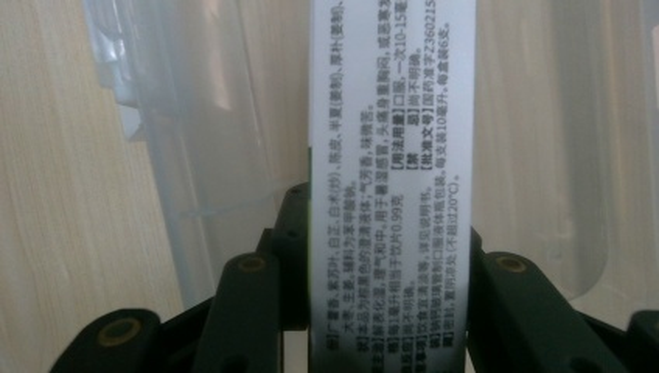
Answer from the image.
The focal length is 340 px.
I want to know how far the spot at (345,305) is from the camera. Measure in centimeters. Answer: The camera is 6.5 centimeters from the spot at (345,305).
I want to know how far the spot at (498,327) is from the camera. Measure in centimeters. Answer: The camera is 6.2 centimeters from the spot at (498,327).
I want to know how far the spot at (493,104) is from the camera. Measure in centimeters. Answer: The camera is 17.8 centimeters from the spot at (493,104).
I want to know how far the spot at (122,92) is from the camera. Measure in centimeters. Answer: The camera is 18.0 centimeters from the spot at (122,92).
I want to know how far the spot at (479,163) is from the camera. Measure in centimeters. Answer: The camera is 18.1 centimeters from the spot at (479,163).
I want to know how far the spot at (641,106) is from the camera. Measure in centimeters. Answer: The camera is 17.8 centimeters from the spot at (641,106).
